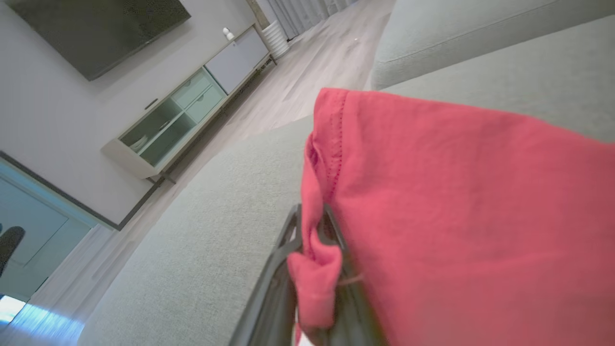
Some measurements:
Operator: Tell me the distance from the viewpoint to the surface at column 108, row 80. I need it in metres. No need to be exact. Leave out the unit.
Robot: 1.84
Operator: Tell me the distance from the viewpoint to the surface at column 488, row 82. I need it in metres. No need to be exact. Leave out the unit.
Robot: 0.20
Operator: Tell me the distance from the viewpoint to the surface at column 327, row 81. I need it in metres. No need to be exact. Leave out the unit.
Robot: 1.55
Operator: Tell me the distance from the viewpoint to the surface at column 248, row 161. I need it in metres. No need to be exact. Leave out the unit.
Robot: 0.38
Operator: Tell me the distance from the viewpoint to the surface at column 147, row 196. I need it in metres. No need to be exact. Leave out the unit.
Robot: 2.06
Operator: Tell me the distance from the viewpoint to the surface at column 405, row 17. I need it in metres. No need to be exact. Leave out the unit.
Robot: 0.50
